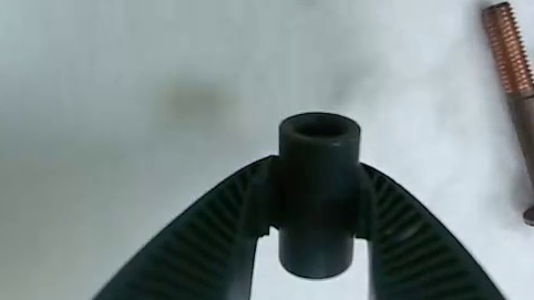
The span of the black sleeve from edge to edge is 0.9 in.
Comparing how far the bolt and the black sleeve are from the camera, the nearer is the black sleeve.
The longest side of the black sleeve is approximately 1.7 in.
